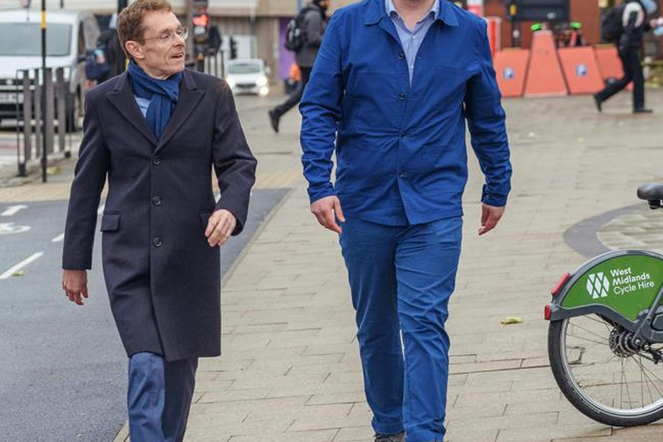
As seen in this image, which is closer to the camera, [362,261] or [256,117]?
[362,261]

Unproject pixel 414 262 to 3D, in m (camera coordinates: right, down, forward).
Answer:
(0.26, 0.13, 6.33)

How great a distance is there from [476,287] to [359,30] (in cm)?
474

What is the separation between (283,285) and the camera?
37.9 feet

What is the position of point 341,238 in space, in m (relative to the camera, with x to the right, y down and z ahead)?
(0.03, 0.06, 6.35)

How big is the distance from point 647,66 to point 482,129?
112 ft

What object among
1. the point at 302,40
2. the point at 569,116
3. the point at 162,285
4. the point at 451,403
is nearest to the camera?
the point at 162,285

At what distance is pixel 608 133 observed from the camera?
23987 mm

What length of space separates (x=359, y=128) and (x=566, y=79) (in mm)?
31056

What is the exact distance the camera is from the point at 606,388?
279 inches

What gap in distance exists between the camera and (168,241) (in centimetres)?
618

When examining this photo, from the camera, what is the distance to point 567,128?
83.0 ft

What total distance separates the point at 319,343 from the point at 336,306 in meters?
1.18

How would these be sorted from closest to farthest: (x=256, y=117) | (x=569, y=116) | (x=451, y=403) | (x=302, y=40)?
(x=451, y=403) < (x=302, y=40) < (x=569, y=116) < (x=256, y=117)

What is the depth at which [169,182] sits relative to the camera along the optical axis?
619 centimetres

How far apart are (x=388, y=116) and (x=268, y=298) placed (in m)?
4.77

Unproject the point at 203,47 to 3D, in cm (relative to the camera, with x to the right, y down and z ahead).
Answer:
(-191, -258, 3004)

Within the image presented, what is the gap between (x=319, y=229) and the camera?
14335mm

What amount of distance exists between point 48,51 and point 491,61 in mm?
26379

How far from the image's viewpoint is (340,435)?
24.1ft

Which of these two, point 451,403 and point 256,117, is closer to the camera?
point 451,403

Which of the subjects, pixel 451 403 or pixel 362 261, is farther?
pixel 451 403

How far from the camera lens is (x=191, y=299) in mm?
6227
